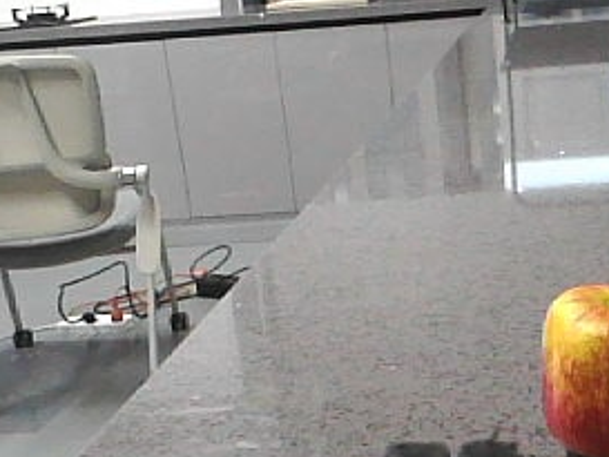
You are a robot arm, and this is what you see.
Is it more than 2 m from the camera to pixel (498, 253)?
nope
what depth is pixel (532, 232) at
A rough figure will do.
77 cm
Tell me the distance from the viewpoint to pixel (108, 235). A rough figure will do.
281 cm
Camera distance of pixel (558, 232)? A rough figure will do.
76 cm
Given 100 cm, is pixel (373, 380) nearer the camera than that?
yep
